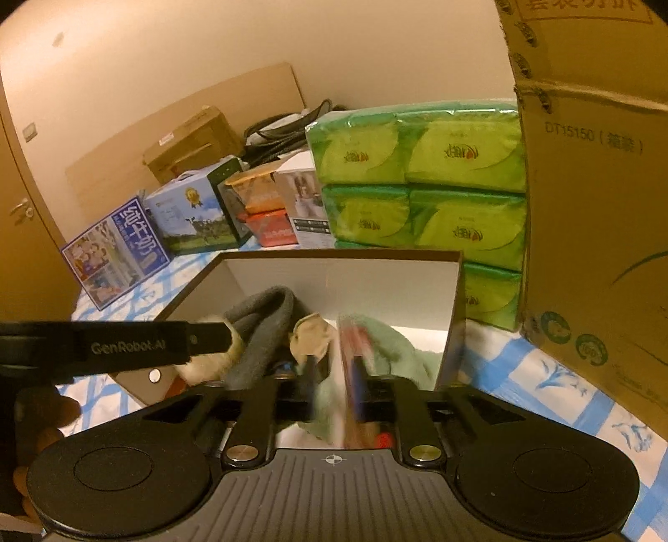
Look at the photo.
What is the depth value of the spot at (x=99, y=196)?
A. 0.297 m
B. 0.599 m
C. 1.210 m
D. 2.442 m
C. 1.210 m
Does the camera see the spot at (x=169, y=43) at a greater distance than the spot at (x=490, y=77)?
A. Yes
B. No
A. Yes
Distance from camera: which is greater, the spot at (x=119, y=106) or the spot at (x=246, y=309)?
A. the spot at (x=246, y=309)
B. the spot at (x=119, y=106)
B. the spot at (x=119, y=106)
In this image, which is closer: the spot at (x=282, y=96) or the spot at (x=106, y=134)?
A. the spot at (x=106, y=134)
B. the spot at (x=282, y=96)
A. the spot at (x=106, y=134)
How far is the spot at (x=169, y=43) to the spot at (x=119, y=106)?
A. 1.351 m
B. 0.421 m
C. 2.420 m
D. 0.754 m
B. 0.421 m
